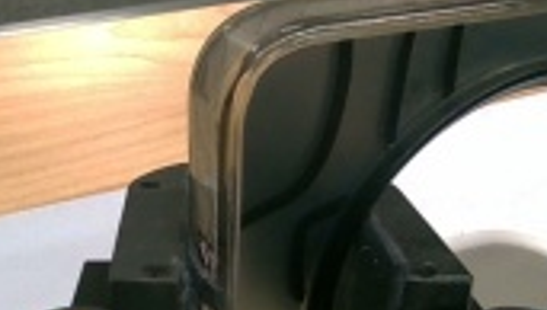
In camera coordinates, the phone case at column 471, row 199 has a depth of 27.8 cm.
From the lens, the spot at pixel column 286, row 186 is about 8.4 cm away.
The actual distance between the spot at pixel column 161, row 260 and the phone case at column 471, row 199 is close to 21.3 cm.
